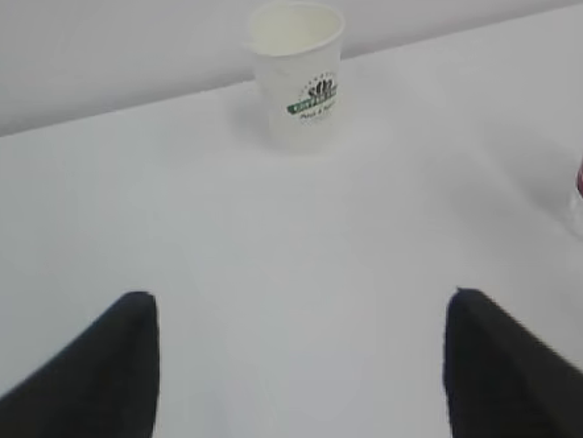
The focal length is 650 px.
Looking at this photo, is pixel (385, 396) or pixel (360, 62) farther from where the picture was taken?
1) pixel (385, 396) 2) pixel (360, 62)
2)
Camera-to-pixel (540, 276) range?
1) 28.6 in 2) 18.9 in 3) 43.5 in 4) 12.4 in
2)
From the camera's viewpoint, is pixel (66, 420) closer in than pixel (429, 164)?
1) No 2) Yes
2)
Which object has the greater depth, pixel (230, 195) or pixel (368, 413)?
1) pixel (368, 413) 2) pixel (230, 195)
2)
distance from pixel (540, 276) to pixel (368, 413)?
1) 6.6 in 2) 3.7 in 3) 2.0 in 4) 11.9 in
1)
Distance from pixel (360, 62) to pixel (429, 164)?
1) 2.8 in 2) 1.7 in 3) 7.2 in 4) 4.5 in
3)
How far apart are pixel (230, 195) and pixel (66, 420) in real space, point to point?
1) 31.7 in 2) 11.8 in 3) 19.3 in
3)
